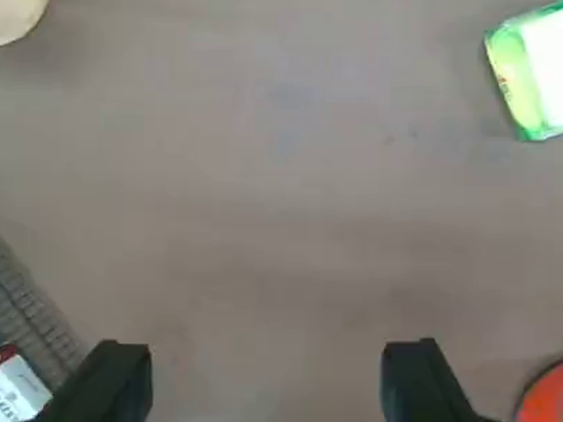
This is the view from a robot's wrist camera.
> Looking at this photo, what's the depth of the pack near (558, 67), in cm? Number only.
52.2
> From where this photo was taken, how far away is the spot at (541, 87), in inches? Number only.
20.8
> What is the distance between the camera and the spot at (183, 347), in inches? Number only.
26.5
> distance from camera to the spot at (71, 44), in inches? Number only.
24.7
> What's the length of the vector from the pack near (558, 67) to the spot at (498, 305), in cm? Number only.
27.9
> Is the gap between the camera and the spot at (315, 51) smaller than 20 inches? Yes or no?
no
